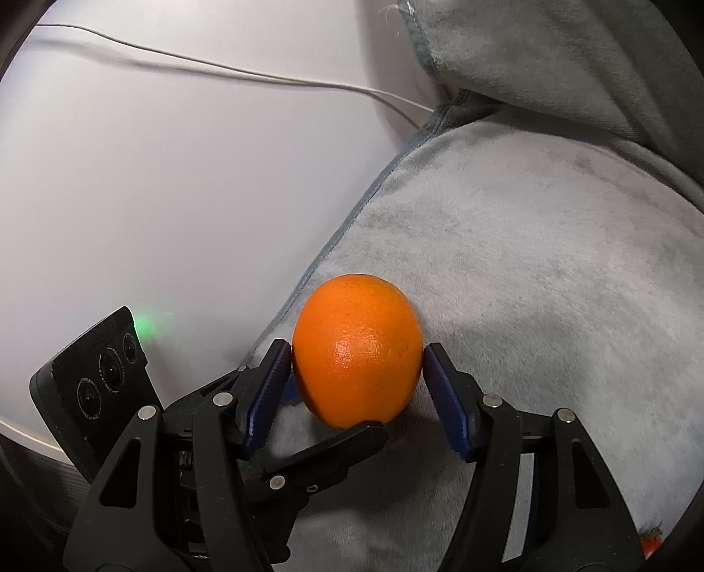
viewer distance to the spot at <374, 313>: 0.106 m
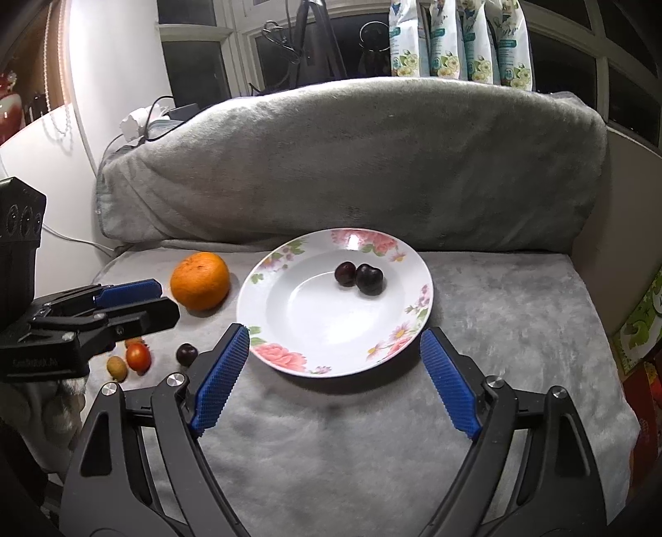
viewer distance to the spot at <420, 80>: 0.187 m
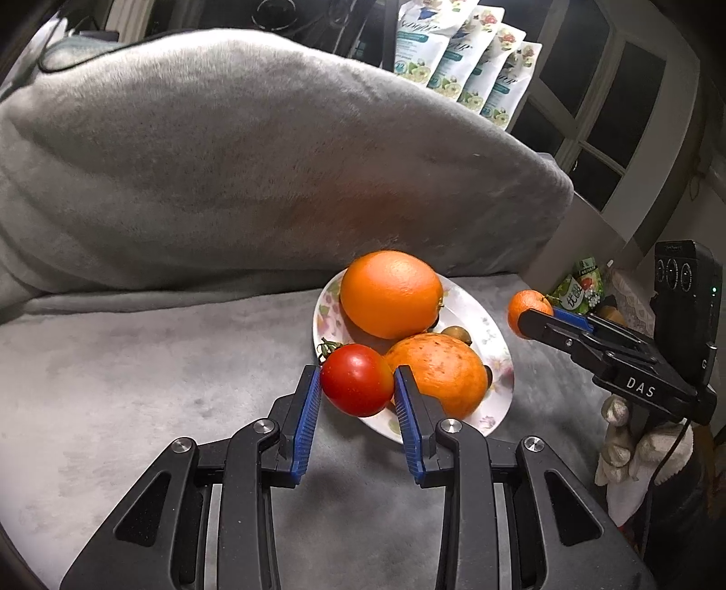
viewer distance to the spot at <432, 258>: 0.301 m
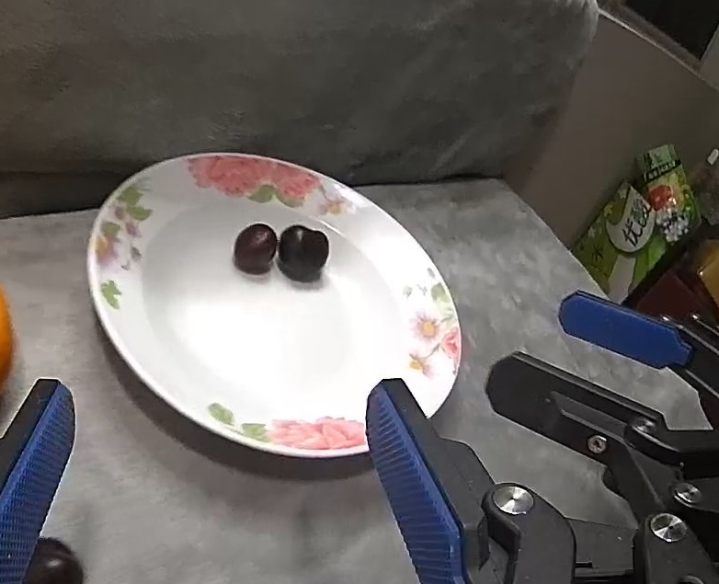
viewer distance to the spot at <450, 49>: 0.345 m
